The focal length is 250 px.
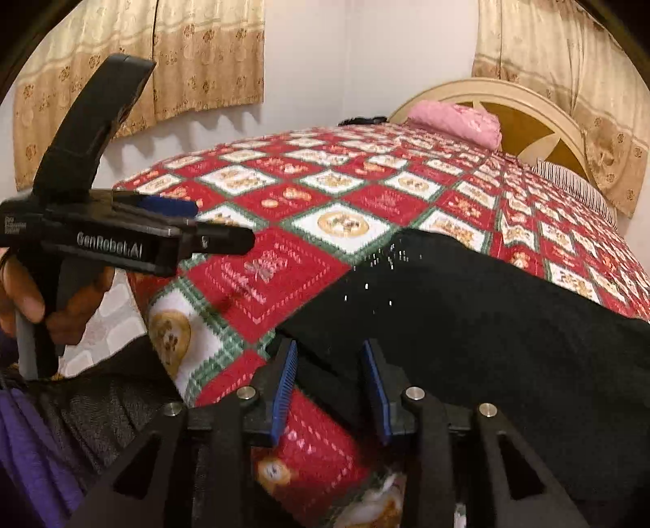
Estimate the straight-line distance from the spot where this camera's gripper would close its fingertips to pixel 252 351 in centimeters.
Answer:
4.4

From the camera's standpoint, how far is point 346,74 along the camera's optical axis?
1.631 m

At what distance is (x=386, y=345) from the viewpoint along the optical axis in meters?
0.126

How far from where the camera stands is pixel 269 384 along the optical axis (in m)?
0.081

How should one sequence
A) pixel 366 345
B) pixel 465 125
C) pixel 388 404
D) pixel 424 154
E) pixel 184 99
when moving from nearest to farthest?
pixel 388 404 → pixel 366 345 → pixel 424 154 → pixel 184 99 → pixel 465 125

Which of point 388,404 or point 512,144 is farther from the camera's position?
point 512,144

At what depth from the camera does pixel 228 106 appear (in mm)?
1117

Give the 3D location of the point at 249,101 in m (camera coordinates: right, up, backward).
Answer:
(-0.474, 1.081, -1.178)

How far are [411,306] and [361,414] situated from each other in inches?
2.81

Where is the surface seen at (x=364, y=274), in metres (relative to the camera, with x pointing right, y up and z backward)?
(0.024, 0.003, -0.166)

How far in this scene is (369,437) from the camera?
0.329 feet

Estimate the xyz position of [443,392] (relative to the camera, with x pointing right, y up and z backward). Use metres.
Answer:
(0.056, -0.054, -0.102)

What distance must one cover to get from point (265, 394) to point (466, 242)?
9.94 inches

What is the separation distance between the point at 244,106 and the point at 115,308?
1381 millimetres

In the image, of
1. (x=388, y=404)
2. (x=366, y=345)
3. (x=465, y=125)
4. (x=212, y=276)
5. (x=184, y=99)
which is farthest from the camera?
(x=465, y=125)

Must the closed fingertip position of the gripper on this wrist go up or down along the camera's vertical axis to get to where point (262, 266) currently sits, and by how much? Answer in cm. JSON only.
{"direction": "up", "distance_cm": 4.6}

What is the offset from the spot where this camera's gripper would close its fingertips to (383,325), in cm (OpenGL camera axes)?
(3.0, 1.1, -0.7)

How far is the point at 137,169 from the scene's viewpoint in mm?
962

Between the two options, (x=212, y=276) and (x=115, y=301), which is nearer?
(x=212, y=276)

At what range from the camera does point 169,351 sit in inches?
5.16

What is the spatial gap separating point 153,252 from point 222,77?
4.967 ft

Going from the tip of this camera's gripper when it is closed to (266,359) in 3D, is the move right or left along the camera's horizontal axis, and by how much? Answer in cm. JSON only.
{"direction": "left", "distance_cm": 3.5}

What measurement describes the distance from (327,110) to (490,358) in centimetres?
218.7

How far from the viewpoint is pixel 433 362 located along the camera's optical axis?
0.115 meters

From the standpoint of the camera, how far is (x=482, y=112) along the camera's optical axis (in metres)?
1.096

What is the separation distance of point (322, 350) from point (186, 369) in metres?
0.081

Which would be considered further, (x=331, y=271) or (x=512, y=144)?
(x=512, y=144)
